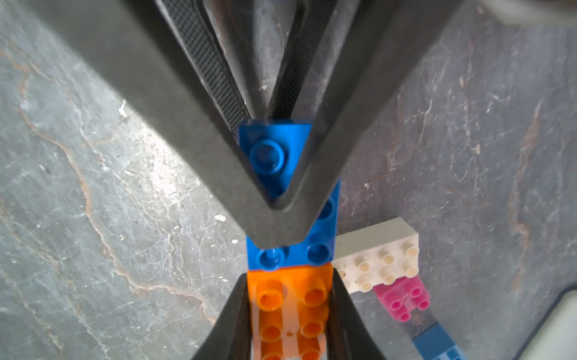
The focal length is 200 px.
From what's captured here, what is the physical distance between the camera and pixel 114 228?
117mm

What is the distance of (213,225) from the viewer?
0.124 m

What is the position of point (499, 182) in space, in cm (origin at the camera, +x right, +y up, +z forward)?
(15.2, -0.6, 14.2)

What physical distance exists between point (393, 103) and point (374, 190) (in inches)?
1.97

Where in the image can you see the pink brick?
[403,298]

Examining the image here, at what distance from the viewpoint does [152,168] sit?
4.25 inches

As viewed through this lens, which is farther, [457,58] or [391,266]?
[391,266]

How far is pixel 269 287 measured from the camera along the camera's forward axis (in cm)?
7.6

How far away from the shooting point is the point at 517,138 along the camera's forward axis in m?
0.131

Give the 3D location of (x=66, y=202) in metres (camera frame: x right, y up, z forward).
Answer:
(-0.117, -0.015, 0.109)

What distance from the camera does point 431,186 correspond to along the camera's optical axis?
0.444ft

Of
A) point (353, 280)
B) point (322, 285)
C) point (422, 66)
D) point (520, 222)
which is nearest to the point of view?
point (322, 285)

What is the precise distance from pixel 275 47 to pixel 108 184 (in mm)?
110

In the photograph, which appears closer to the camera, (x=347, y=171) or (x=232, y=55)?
(x=232, y=55)

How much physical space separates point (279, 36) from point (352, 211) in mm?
103

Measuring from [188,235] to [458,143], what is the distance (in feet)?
0.581

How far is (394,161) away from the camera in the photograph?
0.125 m

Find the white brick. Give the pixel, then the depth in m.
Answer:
(375, 249), 0.125 m

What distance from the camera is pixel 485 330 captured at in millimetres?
203
